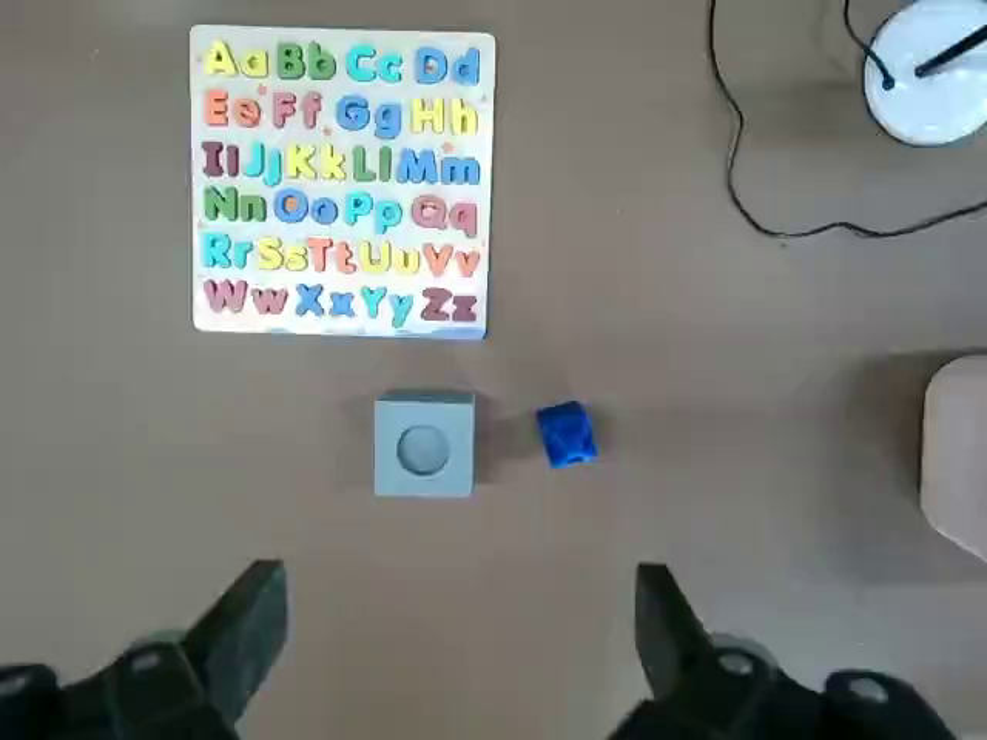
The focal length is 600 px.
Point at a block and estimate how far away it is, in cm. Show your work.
Location: (423, 427)
Opposite edges: (375, 444), (474, 444)
Apparent size = 474 - 375 = 99 px
Physical size ≈ 9.2 cm
Depth = focal length × physical size / apparent size = 600 × 9.2 / 99 = 55.8 cm
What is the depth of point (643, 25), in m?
0.58
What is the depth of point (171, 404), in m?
0.63
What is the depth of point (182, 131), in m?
0.59
